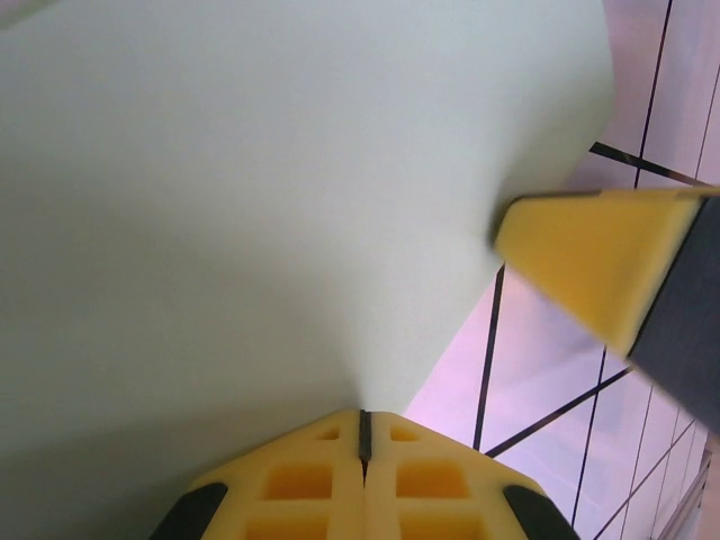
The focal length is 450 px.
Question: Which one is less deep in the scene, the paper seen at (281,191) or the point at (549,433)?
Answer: The closer one is the paper seen at (281,191).

